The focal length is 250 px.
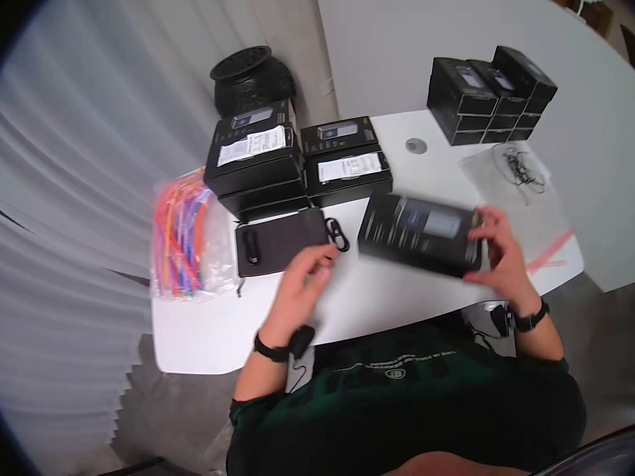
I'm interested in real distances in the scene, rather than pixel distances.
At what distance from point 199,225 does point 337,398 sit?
1.666 feet

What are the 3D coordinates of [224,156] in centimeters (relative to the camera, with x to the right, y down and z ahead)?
(-17.4, -15.1, 41.5)

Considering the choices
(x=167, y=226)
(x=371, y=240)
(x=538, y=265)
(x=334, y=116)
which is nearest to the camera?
(x=371, y=240)

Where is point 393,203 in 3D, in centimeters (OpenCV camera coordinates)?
(11.1, -5.1, 34.6)

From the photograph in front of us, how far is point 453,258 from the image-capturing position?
29.5cm

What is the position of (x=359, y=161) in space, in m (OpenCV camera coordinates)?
(0.090, -0.166, 0.504)

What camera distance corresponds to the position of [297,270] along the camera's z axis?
0.351m

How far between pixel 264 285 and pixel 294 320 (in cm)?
19.2

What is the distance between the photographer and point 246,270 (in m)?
0.503

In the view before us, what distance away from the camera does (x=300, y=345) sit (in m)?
0.396

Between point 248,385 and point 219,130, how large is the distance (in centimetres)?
52.7

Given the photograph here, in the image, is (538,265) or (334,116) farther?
(334,116)

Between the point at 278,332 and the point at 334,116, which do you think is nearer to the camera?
the point at 278,332

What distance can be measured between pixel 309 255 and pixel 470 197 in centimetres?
40.4

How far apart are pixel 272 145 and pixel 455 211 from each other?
0.321 m

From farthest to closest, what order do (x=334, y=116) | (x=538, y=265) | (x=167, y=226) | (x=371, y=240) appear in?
(x=334, y=116), (x=167, y=226), (x=538, y=265), (x=371, y=240)

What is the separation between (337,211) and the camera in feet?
1.783

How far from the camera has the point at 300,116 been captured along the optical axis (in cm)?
129.2

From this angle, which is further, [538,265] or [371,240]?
[538,265]

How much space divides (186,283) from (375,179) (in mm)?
497

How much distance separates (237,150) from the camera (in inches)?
16.41

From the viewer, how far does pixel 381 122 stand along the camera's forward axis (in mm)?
621

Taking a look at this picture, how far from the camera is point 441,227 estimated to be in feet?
1.034
